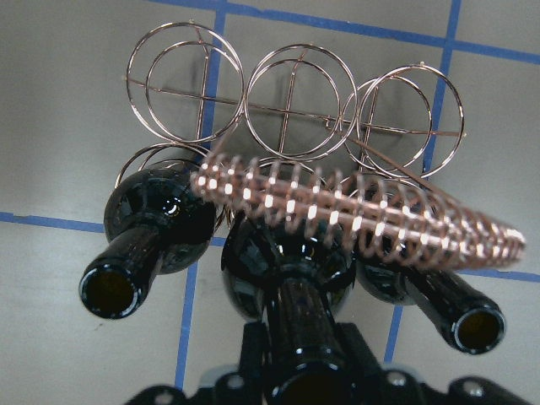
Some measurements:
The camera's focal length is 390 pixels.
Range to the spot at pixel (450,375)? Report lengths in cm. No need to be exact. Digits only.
47
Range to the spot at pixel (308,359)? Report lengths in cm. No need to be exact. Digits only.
12
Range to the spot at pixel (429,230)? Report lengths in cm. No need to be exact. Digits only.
10
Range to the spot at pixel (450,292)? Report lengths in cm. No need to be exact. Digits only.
19
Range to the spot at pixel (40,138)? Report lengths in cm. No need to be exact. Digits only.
40
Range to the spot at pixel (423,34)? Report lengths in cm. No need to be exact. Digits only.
40
